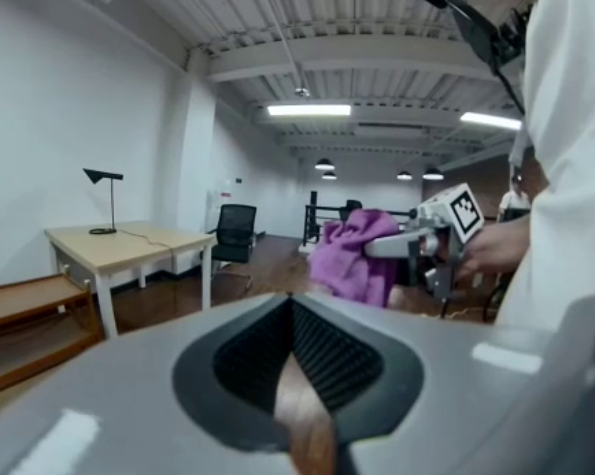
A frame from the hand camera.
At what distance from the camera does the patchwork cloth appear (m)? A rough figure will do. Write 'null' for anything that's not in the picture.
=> null
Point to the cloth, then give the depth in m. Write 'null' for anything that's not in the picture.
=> <351, 255>, 0.3 meters
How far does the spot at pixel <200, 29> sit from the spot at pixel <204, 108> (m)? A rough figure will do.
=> 0.9 meters.
